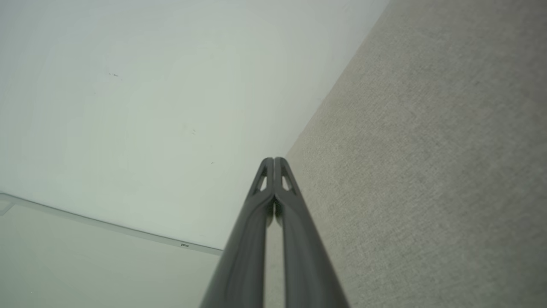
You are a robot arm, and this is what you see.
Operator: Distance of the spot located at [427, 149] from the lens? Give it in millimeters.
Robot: 164
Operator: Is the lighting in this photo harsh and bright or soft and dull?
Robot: Soft and dull
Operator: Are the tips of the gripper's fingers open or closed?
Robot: Closed
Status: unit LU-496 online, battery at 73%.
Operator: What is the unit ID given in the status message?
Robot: LU-496
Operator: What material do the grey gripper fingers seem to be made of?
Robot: Plastic or rubber
